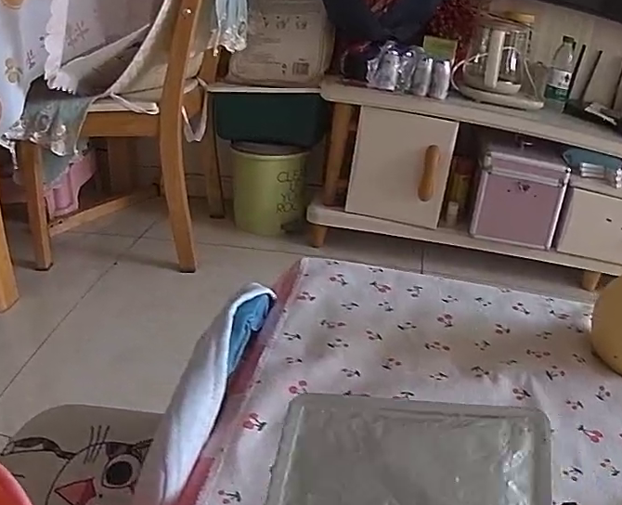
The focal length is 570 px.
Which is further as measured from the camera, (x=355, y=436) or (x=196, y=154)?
(x=196, y=154)

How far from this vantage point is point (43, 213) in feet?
4.551

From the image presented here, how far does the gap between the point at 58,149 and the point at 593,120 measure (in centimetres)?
138.5

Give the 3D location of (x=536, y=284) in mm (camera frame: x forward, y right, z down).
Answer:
(1426, 593, 72)

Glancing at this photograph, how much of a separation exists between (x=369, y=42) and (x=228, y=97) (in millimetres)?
393

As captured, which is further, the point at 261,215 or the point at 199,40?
the point at 261,215

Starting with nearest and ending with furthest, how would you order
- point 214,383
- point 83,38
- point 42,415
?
point 214,383, point 42,415, point 83,38

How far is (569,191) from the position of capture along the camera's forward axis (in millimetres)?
1331

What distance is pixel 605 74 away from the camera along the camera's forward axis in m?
1.486

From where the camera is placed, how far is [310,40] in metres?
1.460

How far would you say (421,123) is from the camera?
1350 mm

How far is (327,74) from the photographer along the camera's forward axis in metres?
1.471

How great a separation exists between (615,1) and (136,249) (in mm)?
1498

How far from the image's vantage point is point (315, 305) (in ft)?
1.465

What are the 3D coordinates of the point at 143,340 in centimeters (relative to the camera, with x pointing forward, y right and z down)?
(116.6, -35.9, 17.3)

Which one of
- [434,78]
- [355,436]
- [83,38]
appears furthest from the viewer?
[434,78]

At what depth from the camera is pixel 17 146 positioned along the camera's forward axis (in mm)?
1264

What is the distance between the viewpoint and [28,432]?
1.820 feet

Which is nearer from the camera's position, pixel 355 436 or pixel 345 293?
pixel 355 436

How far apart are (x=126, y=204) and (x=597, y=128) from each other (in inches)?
55.73

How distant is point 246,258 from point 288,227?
0.180m

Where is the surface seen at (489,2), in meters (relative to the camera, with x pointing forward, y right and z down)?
(1.450, 0.465, -0.730)

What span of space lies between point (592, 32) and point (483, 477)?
1.686 metres
